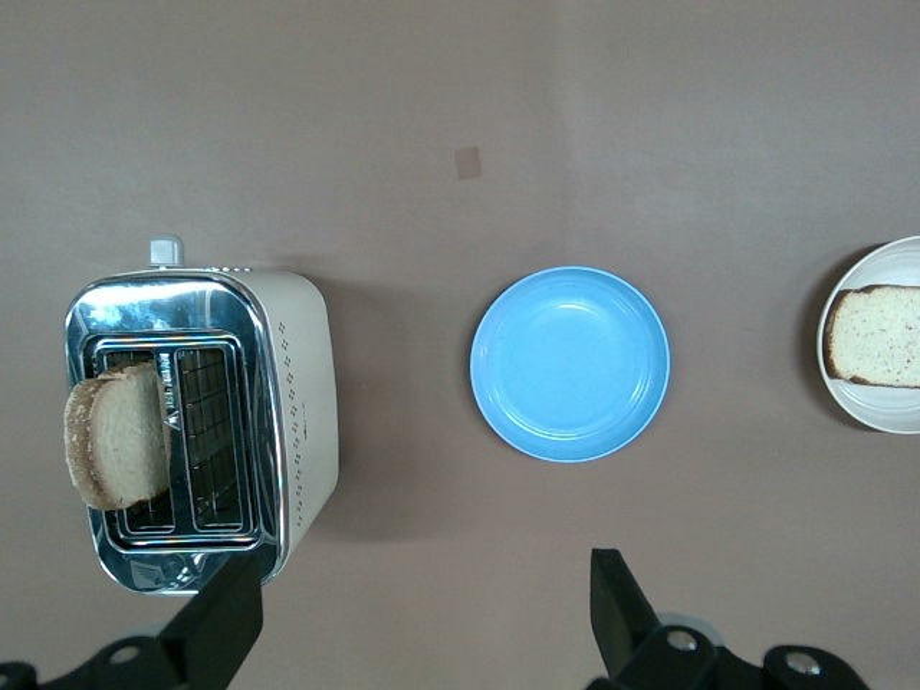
> In gripper-forward terms, how far away is the toaster @ [295, 416] from the tips in mm? Number only.
278
> Is the target, the toaster @ [295, 416], left or right of where the fingers are?
left
